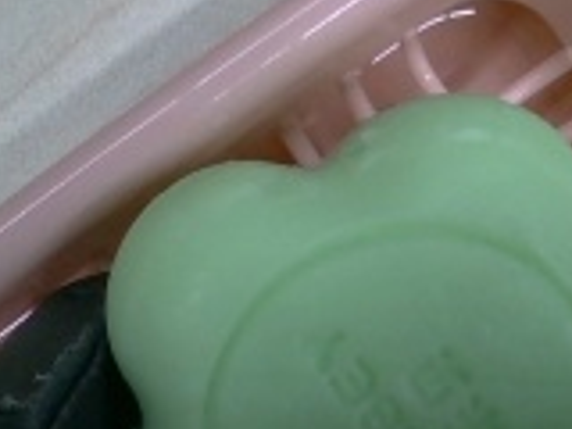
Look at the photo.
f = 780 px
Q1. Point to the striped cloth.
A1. This image doesn't seem to have a striped cloth in it.

Q2. Please tell me the depth of point column 420, row 1 as seen from the camera. Answer in a sentence.
A2. From the viewpoint of this photo, point column 420, row 1 is 103 mm away.

Q3. Find the green soap. Give the pixel, then the depth in millimetres.
A3. column 402, row 398, 68 mm

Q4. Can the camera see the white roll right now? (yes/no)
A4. No.

